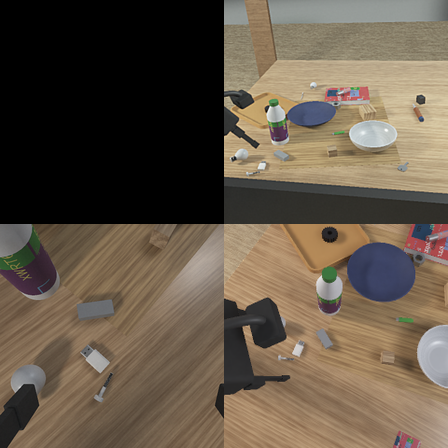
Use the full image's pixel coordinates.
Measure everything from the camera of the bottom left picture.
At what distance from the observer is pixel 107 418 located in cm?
21.2

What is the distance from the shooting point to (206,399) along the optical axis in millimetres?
218

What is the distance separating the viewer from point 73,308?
24.1 cm

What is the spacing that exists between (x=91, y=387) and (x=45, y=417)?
0.219ft

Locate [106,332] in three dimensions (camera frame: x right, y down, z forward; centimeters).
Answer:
(-0.8, -0.4, 23.5)

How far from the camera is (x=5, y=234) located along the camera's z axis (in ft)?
0.456

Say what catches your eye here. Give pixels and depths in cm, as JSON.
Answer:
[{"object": "bottle", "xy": [12, 251], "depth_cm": 15.3}, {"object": "bulb", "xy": [28, 377], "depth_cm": 18.7}, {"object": "plug", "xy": [95, 358], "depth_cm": 21.9}, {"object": "block", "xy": [95, 310], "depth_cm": 22.8}, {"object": "bolt", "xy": [103, 390], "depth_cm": 21.1}]

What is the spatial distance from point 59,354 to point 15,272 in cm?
10.7

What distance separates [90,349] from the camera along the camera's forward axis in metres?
0.224

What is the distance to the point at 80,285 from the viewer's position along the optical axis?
0.248 meters

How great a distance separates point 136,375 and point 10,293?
21.1 cm

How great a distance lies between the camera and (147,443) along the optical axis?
206 mm

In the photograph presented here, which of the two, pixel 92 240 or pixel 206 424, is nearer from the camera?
pixel 206 424

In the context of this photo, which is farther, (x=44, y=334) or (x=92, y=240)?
(x=92, y=240)

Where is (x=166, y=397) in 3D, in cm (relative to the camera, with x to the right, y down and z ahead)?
(7.3, 8.2, 21.8)

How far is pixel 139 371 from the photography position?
22.4 cm

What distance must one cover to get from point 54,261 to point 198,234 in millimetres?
238

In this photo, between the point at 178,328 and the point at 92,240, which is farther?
the point at 92,240
